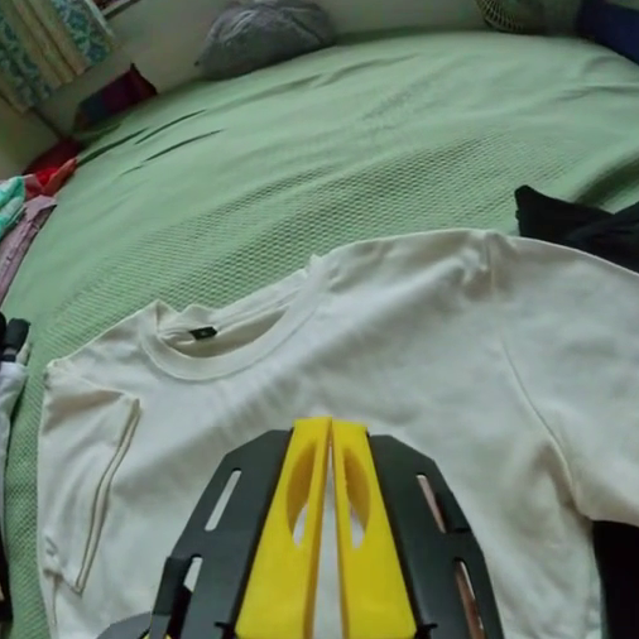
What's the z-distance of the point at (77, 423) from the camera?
The camera is 12.0 in from the point at (77, 423).

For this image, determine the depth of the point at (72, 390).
It's 12.4 in away.

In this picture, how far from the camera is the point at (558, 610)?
Around 4.9 in.

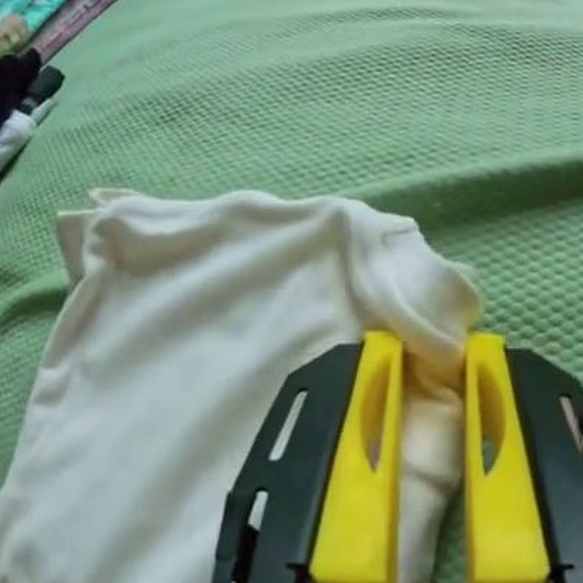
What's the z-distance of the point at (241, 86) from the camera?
The camera is 13.0 in from the point at (241, 86).

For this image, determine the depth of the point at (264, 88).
It's 12.6 in away.

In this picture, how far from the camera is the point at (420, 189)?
Around 8.0 in.

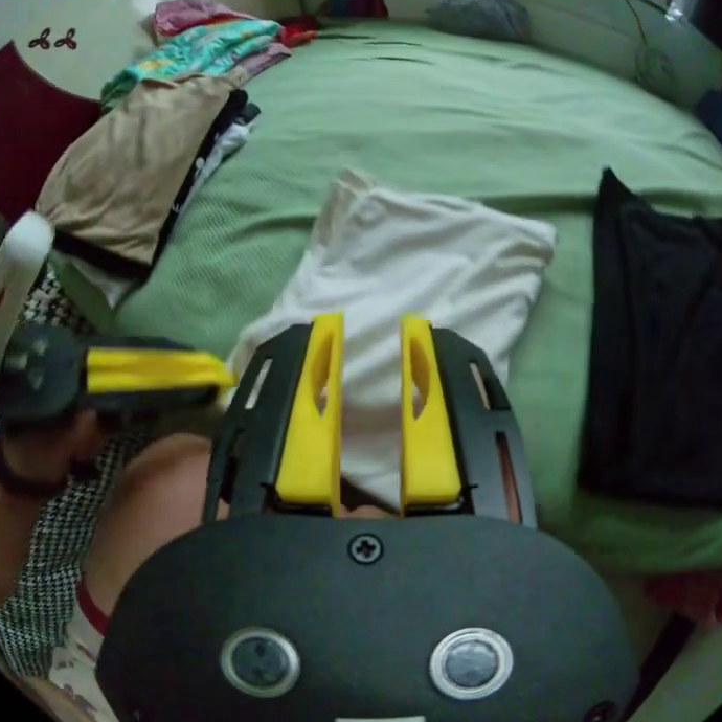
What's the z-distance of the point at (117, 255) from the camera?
The camera is 12.9 in from the point at (117, 255).

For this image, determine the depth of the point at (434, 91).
It's 16.9 in away.

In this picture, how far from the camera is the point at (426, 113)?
Around 15.5 in.

